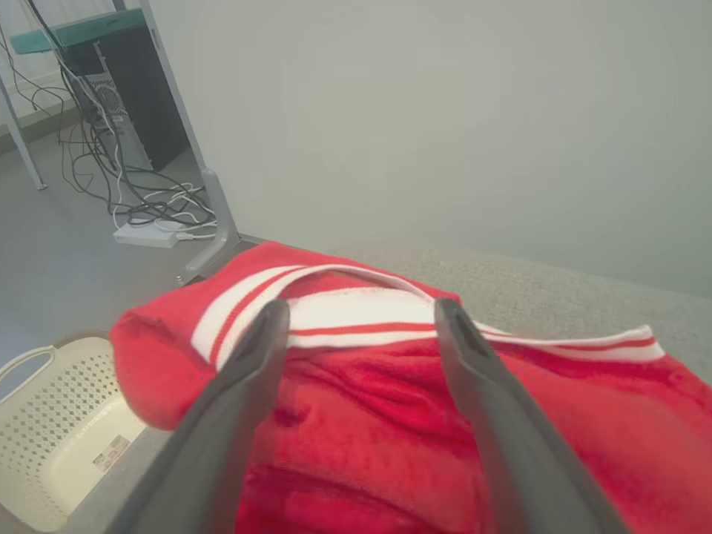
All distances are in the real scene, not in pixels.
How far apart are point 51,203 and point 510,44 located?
1664 millimetres

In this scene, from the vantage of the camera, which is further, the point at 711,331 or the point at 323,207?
the point at 323,207

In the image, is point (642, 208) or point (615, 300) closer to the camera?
point (615, 300)

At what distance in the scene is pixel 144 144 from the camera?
1366mm

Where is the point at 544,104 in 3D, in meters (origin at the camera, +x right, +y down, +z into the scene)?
(0.231, -0.199, 0.440)

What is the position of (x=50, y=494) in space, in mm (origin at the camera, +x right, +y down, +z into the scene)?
(-455, 338, 517)

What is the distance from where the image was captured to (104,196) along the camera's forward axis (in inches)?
54.84

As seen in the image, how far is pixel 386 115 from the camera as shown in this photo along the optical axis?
0.545m

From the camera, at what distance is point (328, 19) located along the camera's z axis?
1.631 feet

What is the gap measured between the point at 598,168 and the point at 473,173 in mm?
161

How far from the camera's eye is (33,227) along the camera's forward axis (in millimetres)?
1285

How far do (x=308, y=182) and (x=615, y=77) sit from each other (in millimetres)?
491

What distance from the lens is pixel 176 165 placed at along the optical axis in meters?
1.497

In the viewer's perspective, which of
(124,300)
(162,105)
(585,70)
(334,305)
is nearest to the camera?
(334,305)

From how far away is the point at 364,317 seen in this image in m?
0.114

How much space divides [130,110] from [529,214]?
137.8 centimetres

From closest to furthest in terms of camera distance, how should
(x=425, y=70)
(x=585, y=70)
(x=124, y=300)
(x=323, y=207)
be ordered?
(x=585, y=70) → (x=425, y=70) → (x=323, y=207) → (x=124, y=300)

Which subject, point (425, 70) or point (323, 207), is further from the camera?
point (323, 207)

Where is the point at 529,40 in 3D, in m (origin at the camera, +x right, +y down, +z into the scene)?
(0.196, -0.257, 0.408)

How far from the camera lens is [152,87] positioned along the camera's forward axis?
138.9 centimetres

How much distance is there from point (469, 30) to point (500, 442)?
0.493 meters

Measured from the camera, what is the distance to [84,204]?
1372mm

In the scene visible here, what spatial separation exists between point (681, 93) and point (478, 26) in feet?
0.764
